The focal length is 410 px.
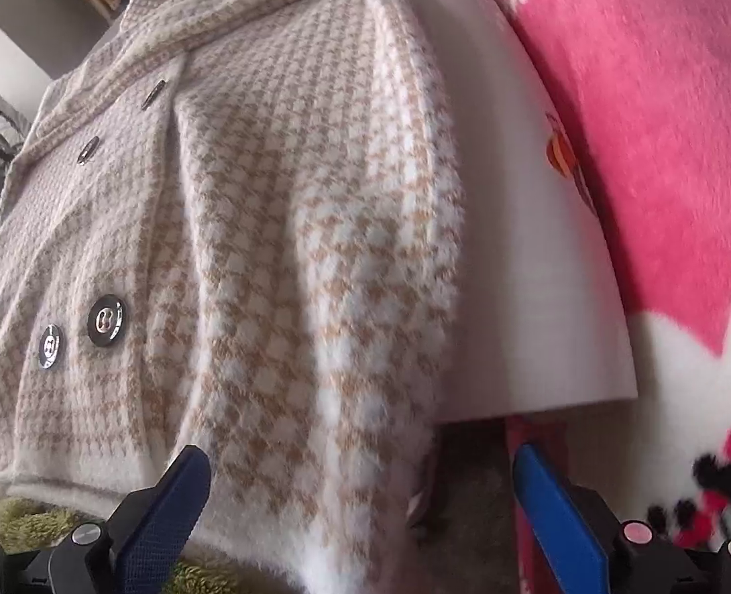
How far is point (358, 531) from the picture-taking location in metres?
0.096

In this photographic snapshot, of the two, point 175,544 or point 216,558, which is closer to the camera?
point 175,544

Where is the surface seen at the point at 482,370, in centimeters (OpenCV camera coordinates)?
(3.6, 2.2, 12.1)

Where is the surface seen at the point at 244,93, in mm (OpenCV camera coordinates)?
(-70, -122, 215)

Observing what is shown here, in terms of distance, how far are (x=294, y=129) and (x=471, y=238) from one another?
111 millimetres

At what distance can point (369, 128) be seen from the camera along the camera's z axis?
0.180 m

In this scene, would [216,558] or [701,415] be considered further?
[216,558]

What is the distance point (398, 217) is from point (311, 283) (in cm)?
3.9

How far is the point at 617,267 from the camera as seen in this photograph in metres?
0.139

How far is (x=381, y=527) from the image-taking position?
0.098m

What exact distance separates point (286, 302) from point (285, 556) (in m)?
0.091

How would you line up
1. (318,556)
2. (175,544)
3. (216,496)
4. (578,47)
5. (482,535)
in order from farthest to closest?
(482,535), (578,47), (216,496), (318,556), (175,544)

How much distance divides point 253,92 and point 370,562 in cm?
23.7

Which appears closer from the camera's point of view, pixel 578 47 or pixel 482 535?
pixel 578 47

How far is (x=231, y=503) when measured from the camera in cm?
12.4

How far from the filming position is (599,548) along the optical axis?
0.061 meters

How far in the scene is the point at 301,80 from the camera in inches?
8.16

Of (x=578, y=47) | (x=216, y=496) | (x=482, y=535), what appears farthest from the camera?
(x=482, y=535)

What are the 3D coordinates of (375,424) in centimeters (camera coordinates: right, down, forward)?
(0.3, 3.4, 10.7)

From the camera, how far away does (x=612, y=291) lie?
127mm

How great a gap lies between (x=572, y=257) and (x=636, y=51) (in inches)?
4.13

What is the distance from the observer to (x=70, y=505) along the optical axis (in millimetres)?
149

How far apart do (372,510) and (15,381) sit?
26.0 cm
